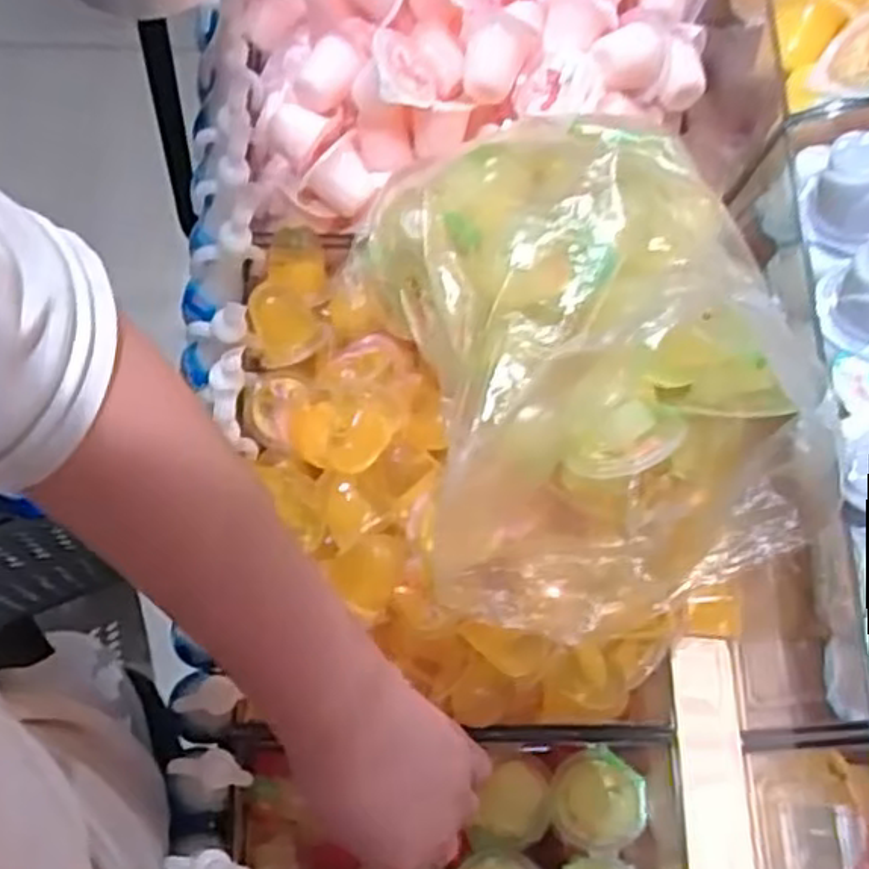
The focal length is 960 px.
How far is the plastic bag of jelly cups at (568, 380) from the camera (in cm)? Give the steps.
Edges: (538, 119), (662, 612)
True span: about 24.9 cm
Apparent span = sqrt((662 - 538)^2 + (612 - 119)^2) = 508 px
Distance from the camera = focal length * true span / apparent span = 960 * 24.9 / 508 = 47.1 cm
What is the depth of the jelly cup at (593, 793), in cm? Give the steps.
Edges: (599, 746), (599, 853)
True span: about 6.2 cm
Apparent span = 853 - 746 = 107 px
Distance from the camera = focal length * true span / apparent span = 960 * 6.2 / 107 = 55.6 cm
